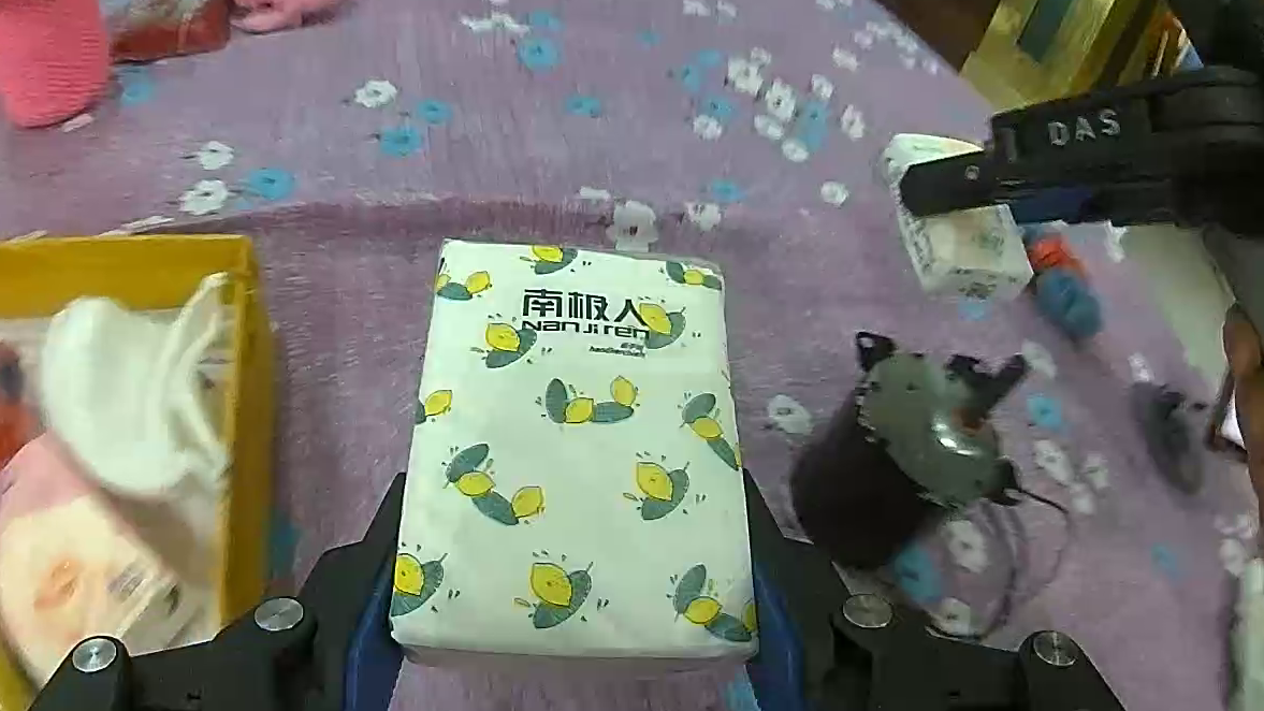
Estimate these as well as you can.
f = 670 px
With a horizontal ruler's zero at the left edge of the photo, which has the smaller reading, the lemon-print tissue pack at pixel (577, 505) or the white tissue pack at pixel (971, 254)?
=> the lemon-print tissue pack
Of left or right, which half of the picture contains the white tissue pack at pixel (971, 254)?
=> right
